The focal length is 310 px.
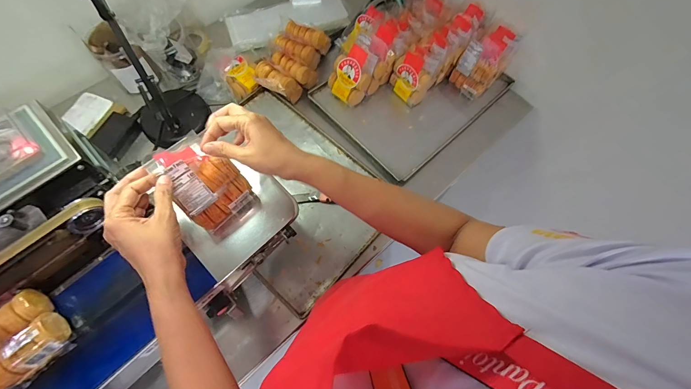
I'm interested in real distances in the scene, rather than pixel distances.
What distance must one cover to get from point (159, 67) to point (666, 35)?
34.81 inches

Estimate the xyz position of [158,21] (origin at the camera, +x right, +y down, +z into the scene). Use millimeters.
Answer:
(-394, -365, 661)

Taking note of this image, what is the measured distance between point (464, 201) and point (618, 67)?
62.5 centimetres

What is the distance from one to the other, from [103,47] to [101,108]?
12.8 cm

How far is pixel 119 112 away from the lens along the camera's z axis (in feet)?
2.30

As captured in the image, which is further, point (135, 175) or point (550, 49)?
point (550, 49)

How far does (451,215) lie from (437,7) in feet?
1.97

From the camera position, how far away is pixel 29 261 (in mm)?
394

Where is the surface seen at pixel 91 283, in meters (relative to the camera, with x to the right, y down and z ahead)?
(-0.392, 0.137, 0.486)

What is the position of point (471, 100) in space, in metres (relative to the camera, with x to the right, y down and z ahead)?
(0.312, -0.231, 0.766)

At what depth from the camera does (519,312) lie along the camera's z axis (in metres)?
0.21

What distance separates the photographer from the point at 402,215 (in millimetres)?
385

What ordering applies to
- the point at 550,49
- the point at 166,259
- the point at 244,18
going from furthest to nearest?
the point at 244,18
the point at 550,49
the point at 166,259

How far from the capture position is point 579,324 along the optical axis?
18.0 cm

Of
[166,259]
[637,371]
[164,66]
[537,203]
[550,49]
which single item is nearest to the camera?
[637,371]

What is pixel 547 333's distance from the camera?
18.8 cm

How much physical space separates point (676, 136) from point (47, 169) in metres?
0.87

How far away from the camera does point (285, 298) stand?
57.9 centimetres

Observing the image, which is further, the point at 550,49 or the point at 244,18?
the point at 244,18

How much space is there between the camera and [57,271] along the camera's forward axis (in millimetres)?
450

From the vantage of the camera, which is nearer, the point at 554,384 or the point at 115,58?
the point at 554,384

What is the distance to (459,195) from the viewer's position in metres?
1.05

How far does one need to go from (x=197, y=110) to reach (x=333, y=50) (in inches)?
14.60
